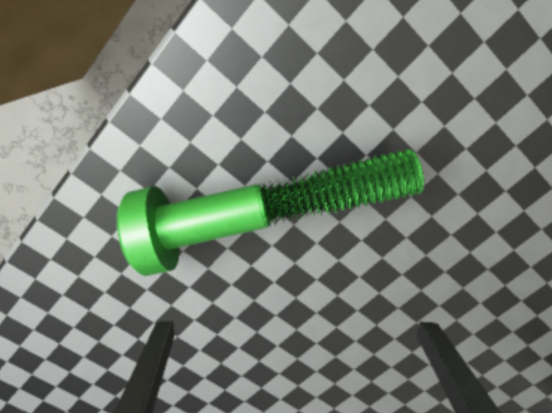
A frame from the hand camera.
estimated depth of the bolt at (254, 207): 6.1 inches
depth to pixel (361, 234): 7.7 inches
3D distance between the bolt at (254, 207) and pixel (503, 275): 5.8 inches
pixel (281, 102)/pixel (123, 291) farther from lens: pixel (123, 291)
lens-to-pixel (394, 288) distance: 8.3 inches
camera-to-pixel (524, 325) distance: 9.0 inches
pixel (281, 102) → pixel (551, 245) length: 6.3 inches
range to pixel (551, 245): 8.1 inches
